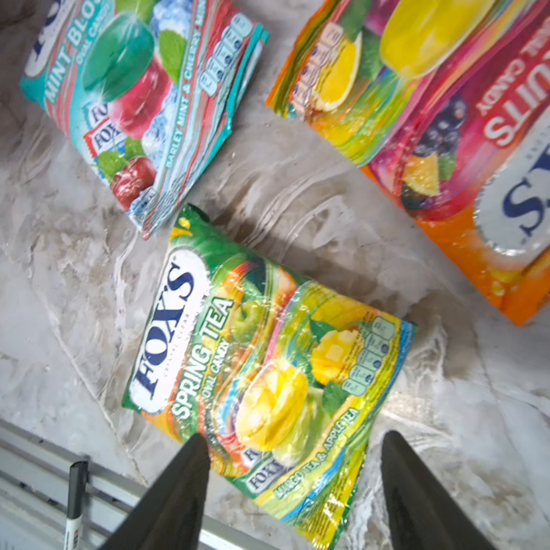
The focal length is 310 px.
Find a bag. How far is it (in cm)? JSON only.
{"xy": [266, 367], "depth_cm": 15.2}
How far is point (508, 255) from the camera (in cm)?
12.9
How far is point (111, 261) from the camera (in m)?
0.230
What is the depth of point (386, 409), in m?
0.168
